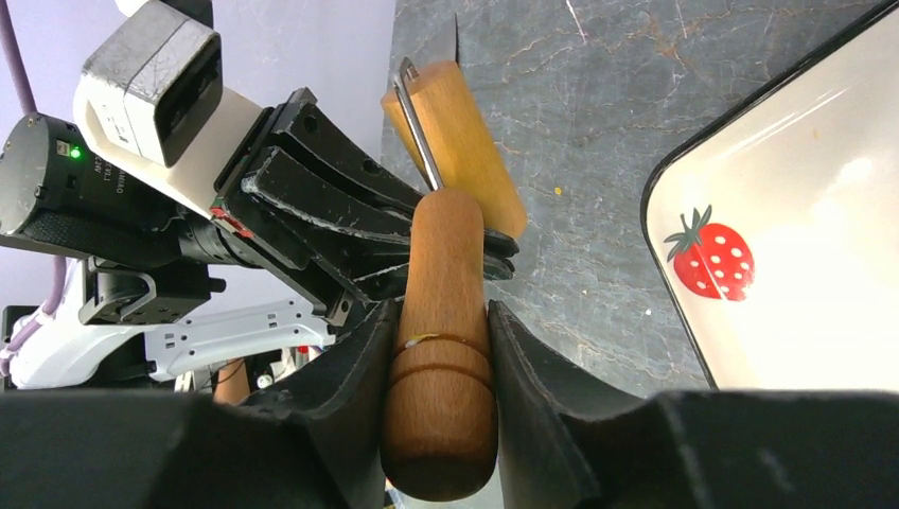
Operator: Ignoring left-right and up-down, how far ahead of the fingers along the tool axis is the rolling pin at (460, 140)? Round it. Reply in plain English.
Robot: For the fingertips to be even with the rolling pin at (460, 140), the arm must advance 9 cm.
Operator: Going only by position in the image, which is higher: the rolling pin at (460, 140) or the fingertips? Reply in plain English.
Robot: The rolling pin at (460, 140) is higher in the image.
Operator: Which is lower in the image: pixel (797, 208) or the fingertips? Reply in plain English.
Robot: In the image, the fingertips appear lower than pixel (797, 208).
